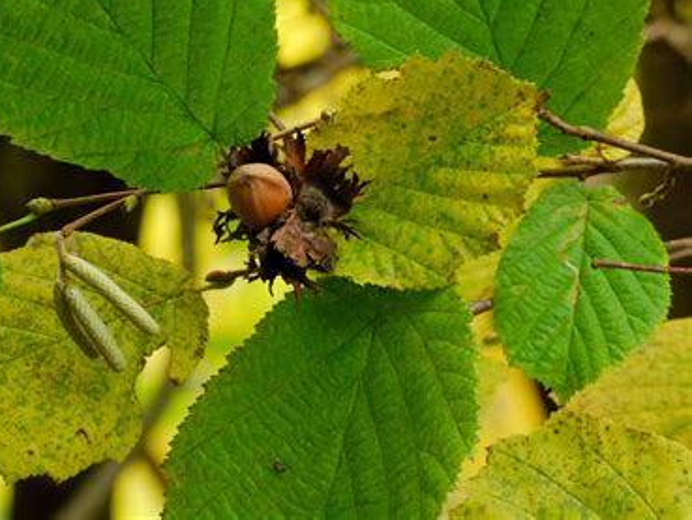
object width the catkin located at column 111, row 293 = 0.4 cm.
object width the hazelnut located at column 257, row 194 = 1.5 cm.
object width the hazelnut husk located at column 287, row 207 = 3.9 cm.
the catkin located at column 111, row 293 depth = 51.2 cm.
the hazelnut husk located at column 287, row 207 distance to camera = 48.8 cm.
the catkin located at column 111, row 293 length estimate = 3.1 cm.
the hazelnut located at column 257, row 194 to the hazelnut husk located at column 287, row 207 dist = 1.1 cm.
the green leaf located at column 51, row 376 depth from viewpoint = 54.4 cm.
